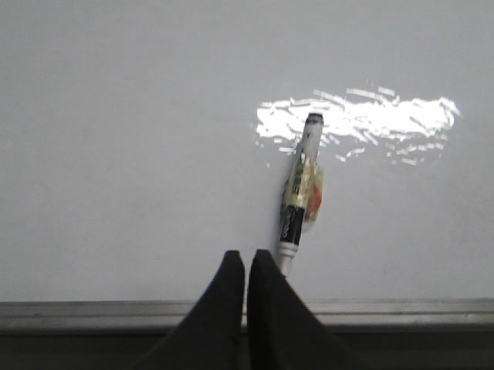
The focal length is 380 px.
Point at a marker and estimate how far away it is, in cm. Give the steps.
Position in the image: (299, 190)
Edge pixels: (285, 190), (310, 196)
Size in pixels = sqrt((310 - 285)^2 + (196 - 190)^2) = 26 px
Actual size: about 2.0 cm
Depth = focal length * actual size / size in pixels = 380 * 2.0 / 26 = 29.2 cm
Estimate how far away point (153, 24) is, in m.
0.367
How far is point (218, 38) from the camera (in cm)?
36.6
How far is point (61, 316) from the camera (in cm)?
27.1
